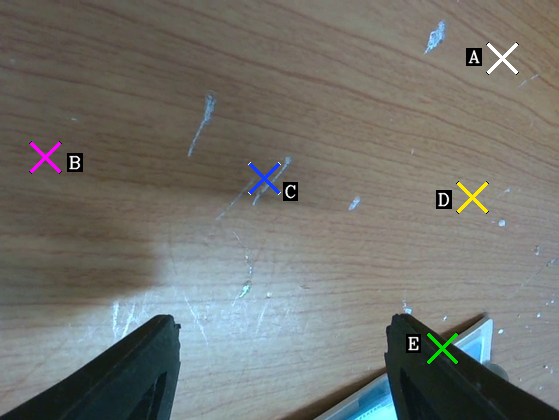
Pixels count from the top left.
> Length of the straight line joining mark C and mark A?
Approximately 12.4 cm
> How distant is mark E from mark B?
Approximately 10.5 cm
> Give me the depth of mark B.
Approximately 8.8 cm
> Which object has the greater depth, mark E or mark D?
Mark D
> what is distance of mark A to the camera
Approximately 15.0 cm
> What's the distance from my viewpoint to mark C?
Approximately 11.6 cm
